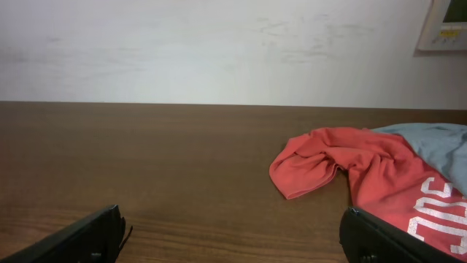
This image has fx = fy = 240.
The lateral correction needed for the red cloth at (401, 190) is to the right.
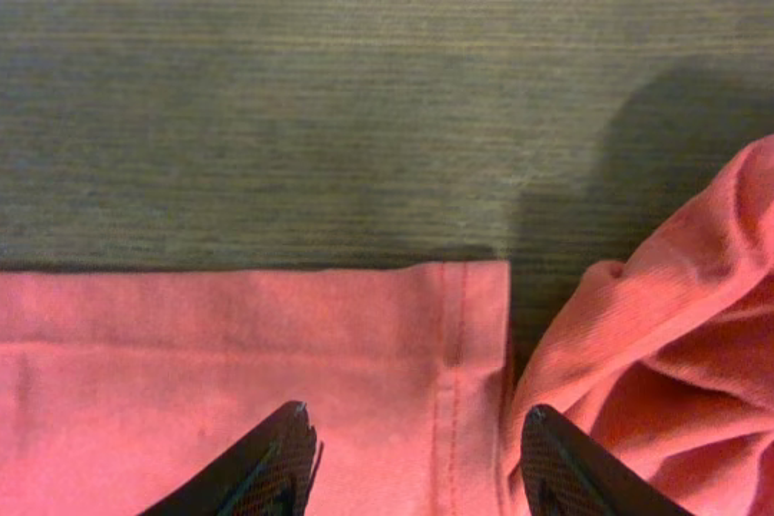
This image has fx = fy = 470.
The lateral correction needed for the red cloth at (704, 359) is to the right.
